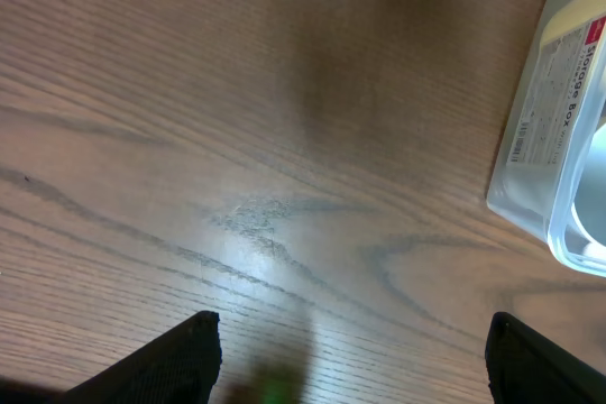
Lining my fingers up with the container at (584, 27) takes a sideways move of 0.121 meters to the right.
Measured against the claw, the printed label at (551, 107) lies right.
